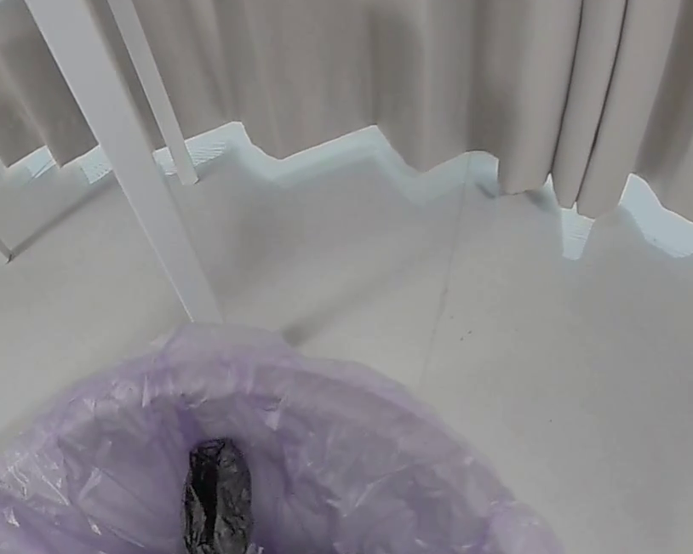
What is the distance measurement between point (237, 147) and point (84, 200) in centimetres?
27.2

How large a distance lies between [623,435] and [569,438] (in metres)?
0.056

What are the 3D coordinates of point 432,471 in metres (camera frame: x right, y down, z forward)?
(0.026, 0.054, 0.119)

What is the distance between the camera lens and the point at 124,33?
48.6 centimetres

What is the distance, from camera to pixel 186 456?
0.150 metres

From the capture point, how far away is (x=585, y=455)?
34.9cm

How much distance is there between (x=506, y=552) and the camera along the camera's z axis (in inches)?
3.98

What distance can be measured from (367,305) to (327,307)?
42mm

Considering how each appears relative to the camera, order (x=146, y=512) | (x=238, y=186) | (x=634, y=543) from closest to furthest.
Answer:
(x=146, y=512), (x=634, y=543), (x=238, y=186)

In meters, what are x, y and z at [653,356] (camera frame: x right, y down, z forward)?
(0.319, 0.061, 0.419)

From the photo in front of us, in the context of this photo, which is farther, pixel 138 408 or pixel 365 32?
pixel 365 32

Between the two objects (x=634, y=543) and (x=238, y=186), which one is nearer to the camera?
(x=634, y=543)

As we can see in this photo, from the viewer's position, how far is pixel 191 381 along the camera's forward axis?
139 mm

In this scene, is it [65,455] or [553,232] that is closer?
[65,455]

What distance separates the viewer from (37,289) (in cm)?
53.7

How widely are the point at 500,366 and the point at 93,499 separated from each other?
371 mm

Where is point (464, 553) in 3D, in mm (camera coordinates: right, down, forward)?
(39, 80, 116)

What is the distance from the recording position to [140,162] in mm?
242

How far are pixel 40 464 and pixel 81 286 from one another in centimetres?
47.5

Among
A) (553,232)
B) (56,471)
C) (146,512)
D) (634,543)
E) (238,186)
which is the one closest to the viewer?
(56,471)

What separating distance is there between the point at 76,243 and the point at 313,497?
0.613 meters

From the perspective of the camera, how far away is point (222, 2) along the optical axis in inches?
20.72

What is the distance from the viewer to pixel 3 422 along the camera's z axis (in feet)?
1.268
